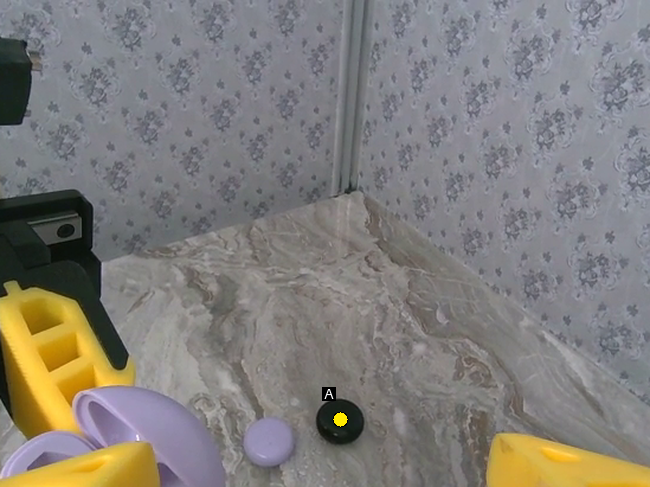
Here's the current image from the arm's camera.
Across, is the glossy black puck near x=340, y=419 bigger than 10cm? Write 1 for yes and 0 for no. 0
